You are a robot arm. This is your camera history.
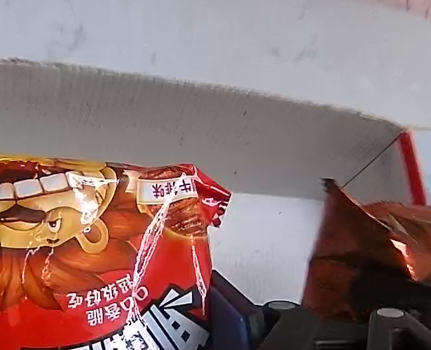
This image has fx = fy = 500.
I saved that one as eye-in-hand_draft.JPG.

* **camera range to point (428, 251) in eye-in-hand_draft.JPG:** 0.196 metres
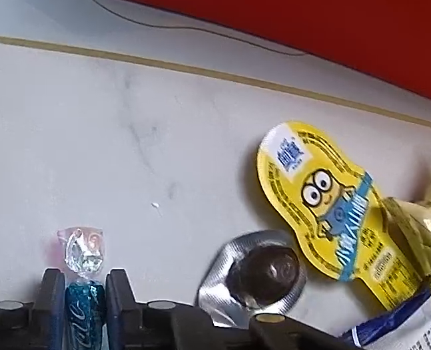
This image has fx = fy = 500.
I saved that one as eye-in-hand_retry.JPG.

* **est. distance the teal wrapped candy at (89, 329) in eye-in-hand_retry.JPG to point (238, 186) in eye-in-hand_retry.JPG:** 0.090 metres
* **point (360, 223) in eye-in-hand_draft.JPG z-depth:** 0.203 metres
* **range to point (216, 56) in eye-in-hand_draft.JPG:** 0.439 metres
